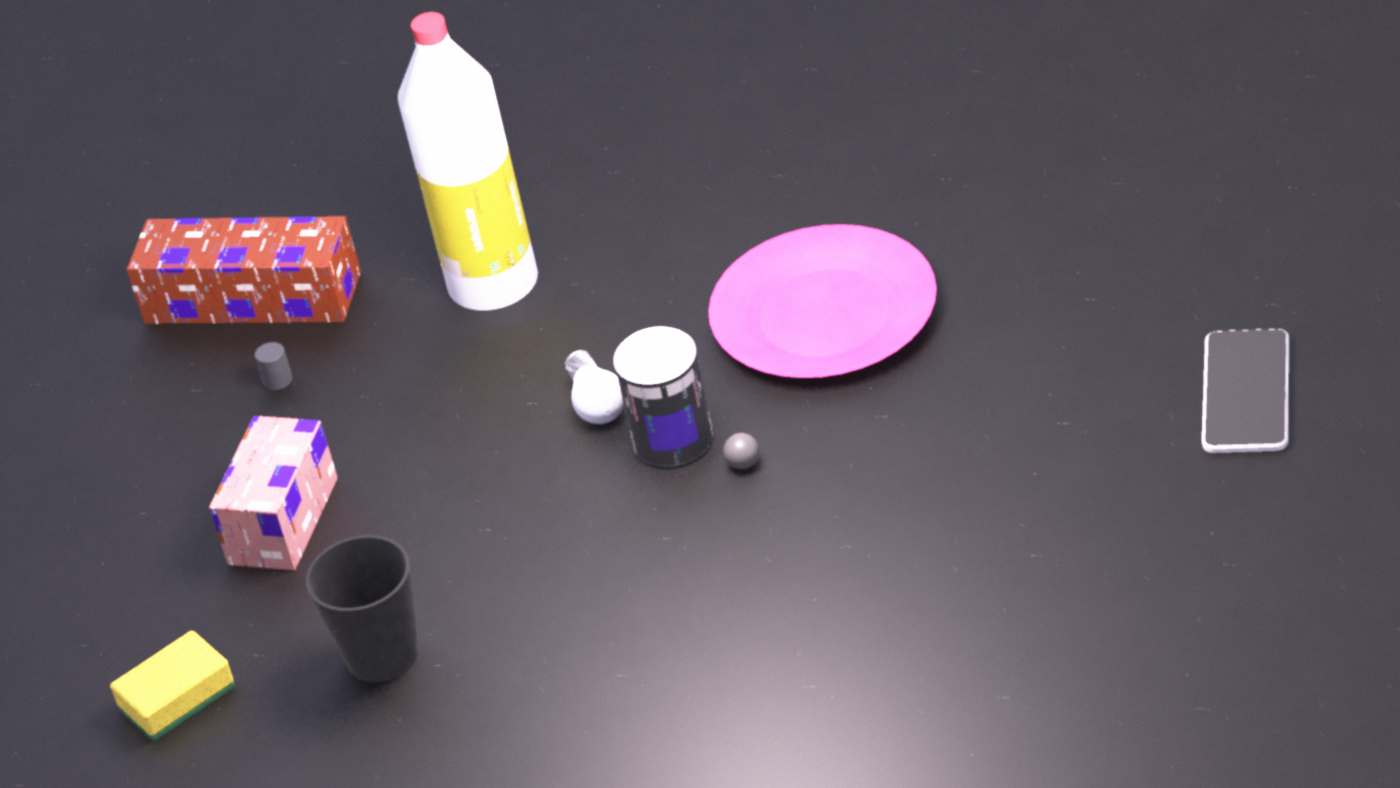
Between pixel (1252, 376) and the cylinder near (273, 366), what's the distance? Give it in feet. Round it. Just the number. 3
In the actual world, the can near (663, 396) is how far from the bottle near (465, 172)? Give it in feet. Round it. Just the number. 1
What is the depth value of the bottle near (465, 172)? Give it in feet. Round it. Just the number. 12
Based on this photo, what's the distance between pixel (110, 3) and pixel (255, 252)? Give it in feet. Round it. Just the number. 2
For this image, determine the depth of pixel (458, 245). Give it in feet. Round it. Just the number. 12
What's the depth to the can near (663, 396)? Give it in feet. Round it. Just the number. 11
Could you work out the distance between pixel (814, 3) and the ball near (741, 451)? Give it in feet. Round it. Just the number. 2
